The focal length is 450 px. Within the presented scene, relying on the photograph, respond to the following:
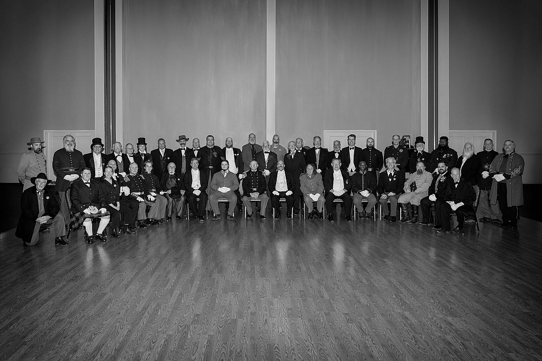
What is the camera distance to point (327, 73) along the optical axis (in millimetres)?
11789

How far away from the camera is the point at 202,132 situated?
11.9 m

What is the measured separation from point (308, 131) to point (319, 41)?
2372mm

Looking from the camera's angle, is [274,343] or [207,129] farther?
[207,129]

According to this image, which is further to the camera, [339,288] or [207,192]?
[207,192]

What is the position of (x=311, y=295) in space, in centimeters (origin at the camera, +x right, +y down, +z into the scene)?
(34, 98, 386)

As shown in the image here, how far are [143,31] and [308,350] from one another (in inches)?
426

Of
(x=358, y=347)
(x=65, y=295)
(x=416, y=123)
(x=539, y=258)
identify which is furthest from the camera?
(x=416, y=123)

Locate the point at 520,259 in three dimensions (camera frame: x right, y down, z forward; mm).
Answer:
(2805, 892, 5105)

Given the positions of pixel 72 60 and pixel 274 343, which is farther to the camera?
pixel 72 60

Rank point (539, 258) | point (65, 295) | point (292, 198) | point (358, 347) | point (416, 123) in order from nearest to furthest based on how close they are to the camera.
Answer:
point (358, 347)
point (65, 295)
point (539, 258)
point (292, 198)
point (416, 123)

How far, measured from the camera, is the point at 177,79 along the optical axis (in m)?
11.8

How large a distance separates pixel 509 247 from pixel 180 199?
18.1ft

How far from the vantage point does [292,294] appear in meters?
3.87

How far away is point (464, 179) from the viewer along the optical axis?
8508mm

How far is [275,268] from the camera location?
15.6 feet

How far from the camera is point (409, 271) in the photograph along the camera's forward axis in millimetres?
4609

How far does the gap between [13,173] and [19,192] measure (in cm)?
185

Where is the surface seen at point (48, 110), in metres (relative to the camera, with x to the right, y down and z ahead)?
(-6.25, -1.97, 12.78)

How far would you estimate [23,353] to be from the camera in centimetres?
270

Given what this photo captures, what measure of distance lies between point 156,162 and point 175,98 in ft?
9.04

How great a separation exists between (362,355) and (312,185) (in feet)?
20.3

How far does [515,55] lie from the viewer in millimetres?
12594
